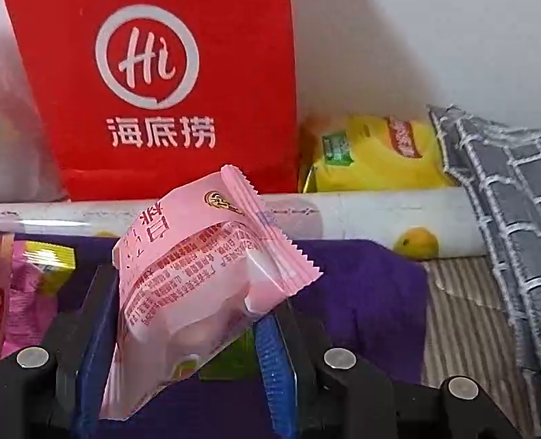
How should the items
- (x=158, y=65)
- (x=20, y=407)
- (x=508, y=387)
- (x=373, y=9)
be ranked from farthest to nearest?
(x=373, y=9), (x=158, y=65), (x=508, y=387), (x=20, y=407)

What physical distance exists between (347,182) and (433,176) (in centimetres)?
8.8

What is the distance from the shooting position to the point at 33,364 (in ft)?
0.226

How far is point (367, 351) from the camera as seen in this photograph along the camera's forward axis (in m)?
0.256

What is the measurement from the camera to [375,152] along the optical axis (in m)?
0.377

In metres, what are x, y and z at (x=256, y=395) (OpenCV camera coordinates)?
(-0.005, 0.110, 0.247)

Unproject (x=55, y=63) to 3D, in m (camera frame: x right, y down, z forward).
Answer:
(-0.171, -0.126, 0.292)

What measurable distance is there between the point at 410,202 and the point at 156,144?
215mm

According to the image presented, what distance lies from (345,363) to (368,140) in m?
0.330

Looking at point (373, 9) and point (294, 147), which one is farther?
point (373, 9)

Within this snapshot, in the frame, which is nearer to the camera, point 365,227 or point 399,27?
point 365,227

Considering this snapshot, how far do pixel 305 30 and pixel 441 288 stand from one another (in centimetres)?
27.6

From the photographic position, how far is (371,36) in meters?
0.401

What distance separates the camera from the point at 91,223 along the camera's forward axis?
1.044ft

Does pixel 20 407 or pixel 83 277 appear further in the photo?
pixel 83 277

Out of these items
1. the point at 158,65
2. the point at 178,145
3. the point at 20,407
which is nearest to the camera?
the point at 20,407

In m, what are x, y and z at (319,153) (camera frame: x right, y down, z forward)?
(0.044, -0.058, 0.374)

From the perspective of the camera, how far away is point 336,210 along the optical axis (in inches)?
12.79

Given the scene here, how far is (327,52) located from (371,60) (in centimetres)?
4.9

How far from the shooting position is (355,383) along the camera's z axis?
0.249 feet

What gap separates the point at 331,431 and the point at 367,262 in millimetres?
233

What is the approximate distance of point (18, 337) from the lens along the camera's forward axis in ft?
0.776

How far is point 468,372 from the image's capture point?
256mm
